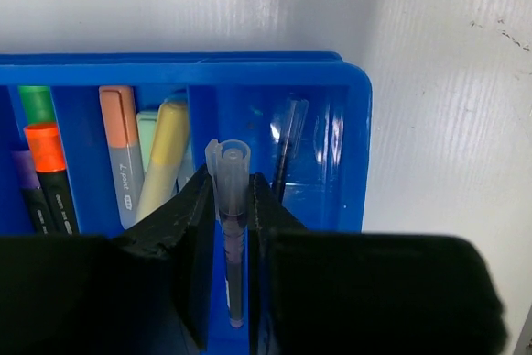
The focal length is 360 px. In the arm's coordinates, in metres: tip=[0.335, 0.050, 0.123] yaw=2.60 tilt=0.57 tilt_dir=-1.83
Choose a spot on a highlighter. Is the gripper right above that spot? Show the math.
Highlighter: pixel (116, 98)
Going straight down, the gripper lands at: (233, 178)
Gap right in the image: about -0.100 m
Gap up in the image: about 0.010 m
Image right, in the arm's axes = (cos(yaw), sin(yaw)) = (cos(2.60), sin(2.60)) = (-0.857, 0.516)
Image up, in the arm's axes = (-sin(yaw), cos(yaw)) = (-0.516, -0.857)
Move = gap right * image right + gap up * image up = -0.100 * (-0.857, 0.516) + 0.010 * (-0.516, -0.857) = (0.081, -0.060) m
Goal = tip + move = (0.335, 0.050) + (0.081, -0.060) = (0.416, -0.010) m
Distance to move = sqrt(0.081^2 + (-0.060)^2) = 0.101 m
Lined up (within 0.02 m)? 0.101 >= 0.02, so no
